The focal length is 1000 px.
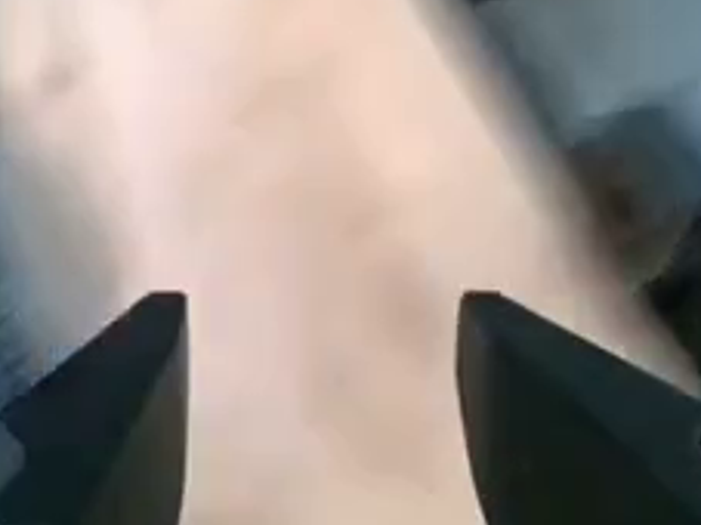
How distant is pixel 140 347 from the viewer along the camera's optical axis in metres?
0.088

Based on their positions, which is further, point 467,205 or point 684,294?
point 467,205

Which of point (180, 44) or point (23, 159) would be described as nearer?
point (23, 159)

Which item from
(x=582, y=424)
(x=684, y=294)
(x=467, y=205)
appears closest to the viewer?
(x=582, y=424)

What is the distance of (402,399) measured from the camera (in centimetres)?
30.5

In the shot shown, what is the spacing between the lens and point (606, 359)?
0.091 meters

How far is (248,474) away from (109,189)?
0.122 m

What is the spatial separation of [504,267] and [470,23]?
0.124 meters

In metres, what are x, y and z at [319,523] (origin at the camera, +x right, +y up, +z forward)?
(-0.009, -0.071, 0.282)

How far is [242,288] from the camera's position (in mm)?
329

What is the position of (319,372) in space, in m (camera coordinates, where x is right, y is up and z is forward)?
(-0.010, -0.033, 0.311)

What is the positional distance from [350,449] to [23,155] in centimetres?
16.8

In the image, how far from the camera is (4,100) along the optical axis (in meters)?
0.383

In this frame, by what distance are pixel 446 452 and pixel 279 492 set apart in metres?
0.049

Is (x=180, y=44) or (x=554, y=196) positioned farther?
(x=180, y=44)

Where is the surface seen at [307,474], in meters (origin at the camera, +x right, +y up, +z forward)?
(-0.013, -0.060, 0.291)

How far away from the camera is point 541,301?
328 millimetres

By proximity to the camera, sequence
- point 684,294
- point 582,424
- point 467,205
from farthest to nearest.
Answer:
point 467,205 > point 684,294 > point 582,424

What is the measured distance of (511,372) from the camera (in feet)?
0.304

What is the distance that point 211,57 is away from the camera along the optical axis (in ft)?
1.307

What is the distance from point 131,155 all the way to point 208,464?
12.8 cm

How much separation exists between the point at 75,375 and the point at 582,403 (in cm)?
4.0

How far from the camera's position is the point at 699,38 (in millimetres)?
1660
